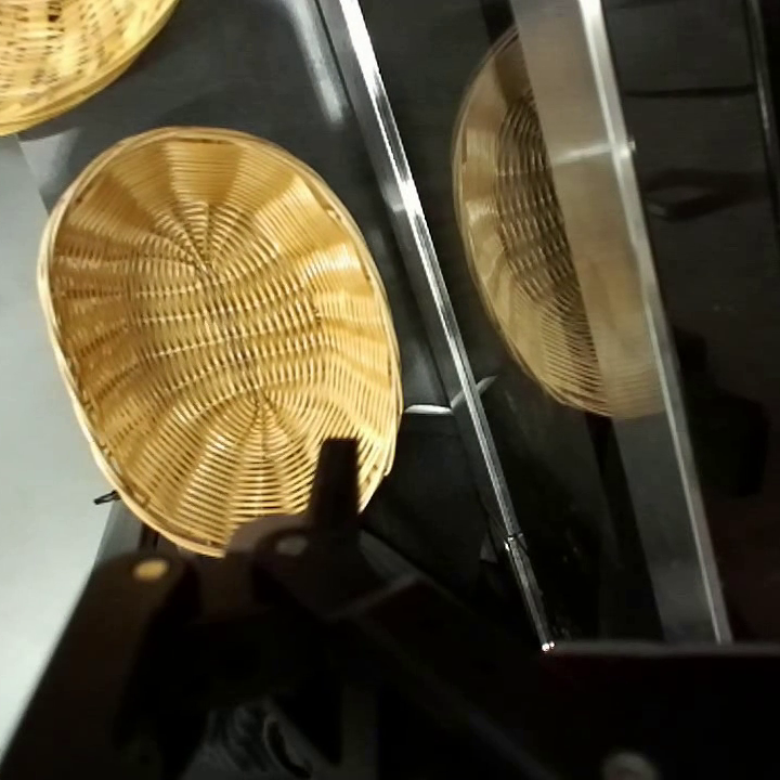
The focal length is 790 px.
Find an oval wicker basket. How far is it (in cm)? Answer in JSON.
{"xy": [218, 337], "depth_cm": 44.8}
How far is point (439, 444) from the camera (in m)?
0.470
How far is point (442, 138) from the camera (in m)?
0.397
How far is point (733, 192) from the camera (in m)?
0.147
